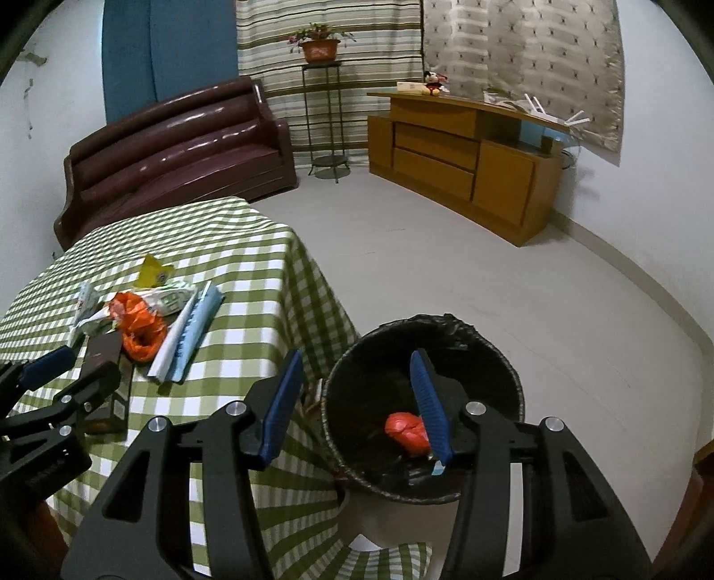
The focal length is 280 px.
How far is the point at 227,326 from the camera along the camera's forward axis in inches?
7.30

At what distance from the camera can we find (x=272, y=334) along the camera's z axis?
0.610 feet

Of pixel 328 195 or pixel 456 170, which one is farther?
pixel 328 195

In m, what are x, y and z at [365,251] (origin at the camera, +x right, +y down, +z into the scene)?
(0.038, -0.163, 1.235)

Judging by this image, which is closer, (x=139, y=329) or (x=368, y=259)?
(x=139, y=329)

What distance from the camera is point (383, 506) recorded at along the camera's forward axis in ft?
1.621

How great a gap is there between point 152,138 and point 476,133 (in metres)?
2.187

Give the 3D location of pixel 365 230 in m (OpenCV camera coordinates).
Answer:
(0.041, -0.290, 1.368)

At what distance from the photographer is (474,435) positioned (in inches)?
2.60

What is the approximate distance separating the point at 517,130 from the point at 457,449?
1.712 m

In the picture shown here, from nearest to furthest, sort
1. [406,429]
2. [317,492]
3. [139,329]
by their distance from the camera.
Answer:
[139,329] < [317,492] < [406,429]

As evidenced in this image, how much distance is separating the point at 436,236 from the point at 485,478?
4.375 feet

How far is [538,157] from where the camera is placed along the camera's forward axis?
908mm

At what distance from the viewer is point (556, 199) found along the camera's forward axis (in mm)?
1277

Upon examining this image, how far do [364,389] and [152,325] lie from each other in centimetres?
23.1

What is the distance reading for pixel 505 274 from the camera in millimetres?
1072

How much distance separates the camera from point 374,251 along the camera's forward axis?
1232mm

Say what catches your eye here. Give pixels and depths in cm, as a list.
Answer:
- plant stand [321, 116]: 179.6 cm
- wooden cabinet [464, 165]: 125.6 cm
- brown sofa [179, 147]: 157.3 cm
- red bag [404, 431]: 27.2 cm
- black bin [513, 379]: 24.9 cm
